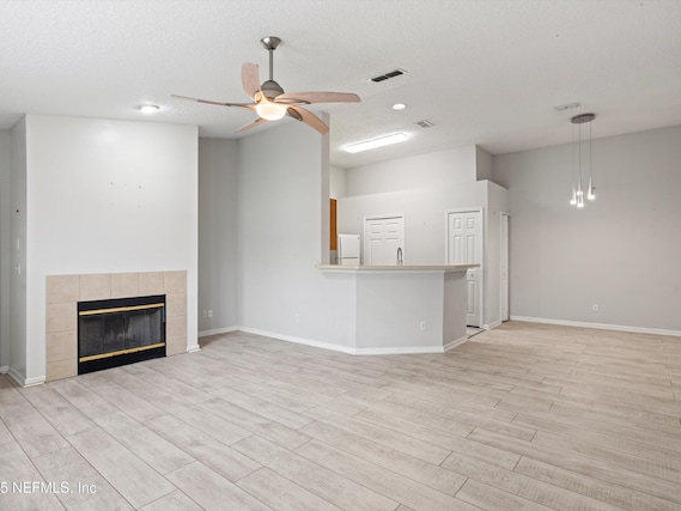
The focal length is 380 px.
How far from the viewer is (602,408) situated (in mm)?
3178

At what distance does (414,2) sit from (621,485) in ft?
10.8

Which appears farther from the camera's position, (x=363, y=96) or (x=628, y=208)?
(x=628, y=208)

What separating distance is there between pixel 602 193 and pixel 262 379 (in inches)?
247

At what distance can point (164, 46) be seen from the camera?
125 inches

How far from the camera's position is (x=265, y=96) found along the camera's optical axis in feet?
10.2

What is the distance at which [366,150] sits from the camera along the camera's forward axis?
7.22 m

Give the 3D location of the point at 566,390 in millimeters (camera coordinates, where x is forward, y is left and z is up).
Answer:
(3594, -2137, -1278)

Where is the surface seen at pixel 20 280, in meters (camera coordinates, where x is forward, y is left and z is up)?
(4.32, 3.54, -0.28)

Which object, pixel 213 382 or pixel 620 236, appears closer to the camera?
pixel 213 382

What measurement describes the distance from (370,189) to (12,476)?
23.6ft

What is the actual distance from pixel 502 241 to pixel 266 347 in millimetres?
4694

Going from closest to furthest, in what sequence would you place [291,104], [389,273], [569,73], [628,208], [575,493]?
[575,493] → [291,104] → [569,73] → [389,273] → [628,208]

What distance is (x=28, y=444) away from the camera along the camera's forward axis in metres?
2.75

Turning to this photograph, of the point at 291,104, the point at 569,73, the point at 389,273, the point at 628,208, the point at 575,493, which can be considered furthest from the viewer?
the point at 628,208

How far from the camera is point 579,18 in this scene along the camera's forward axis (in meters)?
2.93

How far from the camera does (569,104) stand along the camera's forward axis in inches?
191

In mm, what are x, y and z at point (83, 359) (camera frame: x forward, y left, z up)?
(4387, 2899, -1175)

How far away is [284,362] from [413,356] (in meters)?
1.60

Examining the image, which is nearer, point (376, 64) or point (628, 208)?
point (376, 64)

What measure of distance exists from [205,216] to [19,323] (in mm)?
2665

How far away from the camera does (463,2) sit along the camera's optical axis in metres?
2.69

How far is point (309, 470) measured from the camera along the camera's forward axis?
233 cm
